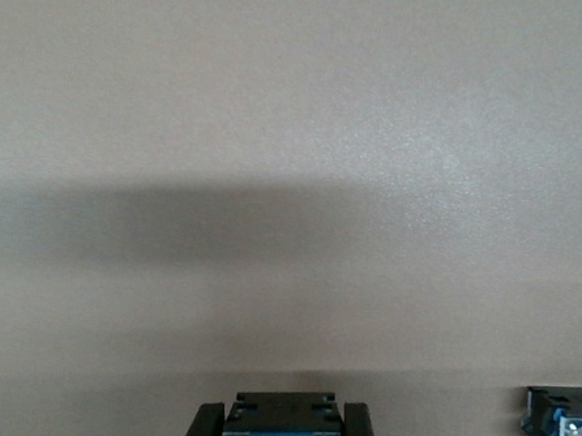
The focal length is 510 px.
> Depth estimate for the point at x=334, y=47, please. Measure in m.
0.177 m.
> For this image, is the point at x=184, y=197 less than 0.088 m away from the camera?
No.
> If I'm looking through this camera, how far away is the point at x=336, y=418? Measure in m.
0.149 m.
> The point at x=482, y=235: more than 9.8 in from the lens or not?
No.
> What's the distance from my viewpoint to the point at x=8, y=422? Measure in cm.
18.7 cm.
